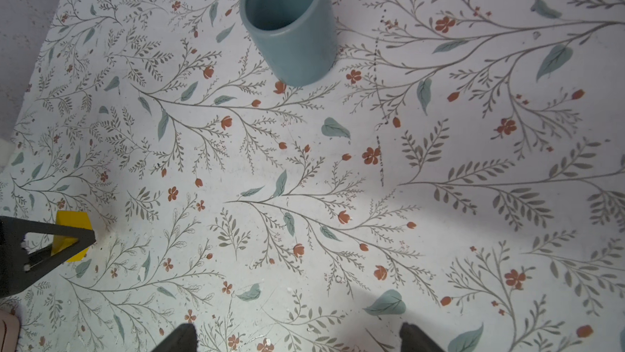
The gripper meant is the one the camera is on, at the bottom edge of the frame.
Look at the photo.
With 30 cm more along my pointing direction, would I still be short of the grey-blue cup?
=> no
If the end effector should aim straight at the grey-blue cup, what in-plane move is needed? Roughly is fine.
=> left by 0 cm, then up by 12 cm
